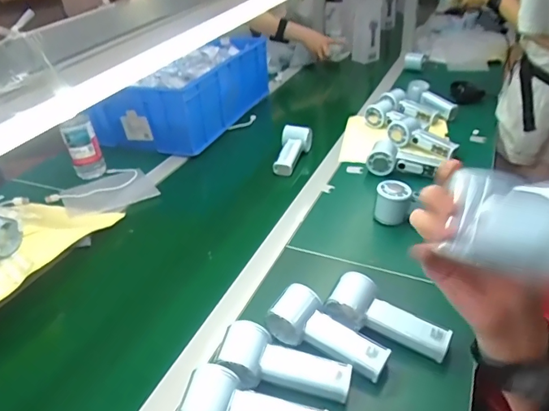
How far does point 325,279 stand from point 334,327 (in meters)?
0.171

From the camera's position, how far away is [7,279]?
609 mm

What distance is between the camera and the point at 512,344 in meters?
0.323

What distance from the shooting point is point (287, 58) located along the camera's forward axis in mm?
1735

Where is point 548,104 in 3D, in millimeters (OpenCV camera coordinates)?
(575, -212, 924)

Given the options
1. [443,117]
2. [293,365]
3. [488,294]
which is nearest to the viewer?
[488,294]

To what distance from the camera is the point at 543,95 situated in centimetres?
89.4

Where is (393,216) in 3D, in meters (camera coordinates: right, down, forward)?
(0.202, 0.019, 0.749)

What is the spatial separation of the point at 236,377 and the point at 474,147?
0.831m

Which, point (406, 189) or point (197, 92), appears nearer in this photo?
point (406, 189)

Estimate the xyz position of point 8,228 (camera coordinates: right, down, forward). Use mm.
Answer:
(-399, 34, 658)

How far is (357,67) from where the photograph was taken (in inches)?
68.03

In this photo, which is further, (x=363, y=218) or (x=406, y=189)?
(x=363, y=218)

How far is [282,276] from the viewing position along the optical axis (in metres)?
0.726

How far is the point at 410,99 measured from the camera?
3.748 ft

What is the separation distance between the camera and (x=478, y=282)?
305 mm

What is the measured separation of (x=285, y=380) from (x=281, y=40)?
1436 millimetres

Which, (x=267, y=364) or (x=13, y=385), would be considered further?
(x=13, y=385)

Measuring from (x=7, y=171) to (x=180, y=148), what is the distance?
423 millimetres

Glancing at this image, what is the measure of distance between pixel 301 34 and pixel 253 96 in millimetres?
440

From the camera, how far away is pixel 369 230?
0.949 metres

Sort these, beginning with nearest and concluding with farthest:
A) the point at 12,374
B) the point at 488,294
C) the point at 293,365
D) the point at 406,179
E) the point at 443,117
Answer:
the point at 488,294 → the point at 293,365 → the point at 12,374 → the point at 406,179 → the point at 443,117

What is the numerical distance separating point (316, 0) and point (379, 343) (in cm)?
203.4
